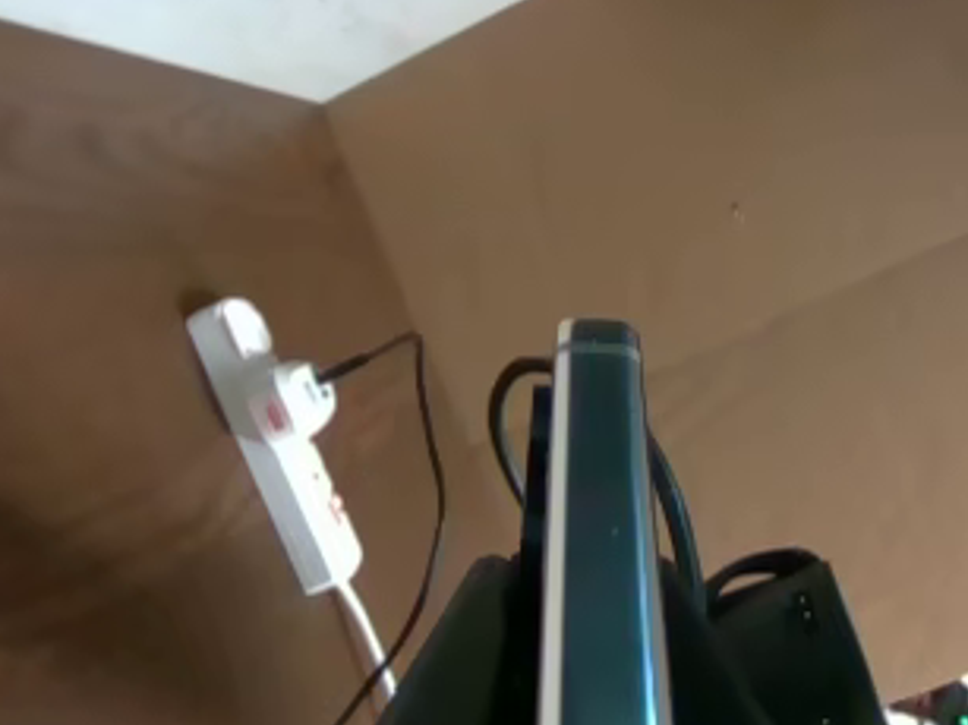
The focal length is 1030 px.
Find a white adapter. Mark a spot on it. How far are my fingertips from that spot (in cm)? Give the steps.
Where the fingertips would meet: at (569, 612), depth ~ 9.5 cm
White adapter: at (272, 395), depth ~ 65.7 cm
Forward = object depth - fingertip depth = 65.7 - 9.5 = 56.2 cm
Right of the fingertips ~ -19.6 cm
Down from the fingertips ~ 6.0 cm
Distance = sqrt(forward**2 + right**2 + down**2) = sqrt(56.2**2 + (-19.6)**2 + 6.0**2) = 59.8 cm
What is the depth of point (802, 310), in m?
1.02
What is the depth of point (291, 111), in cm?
103.7
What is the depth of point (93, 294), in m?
0.60
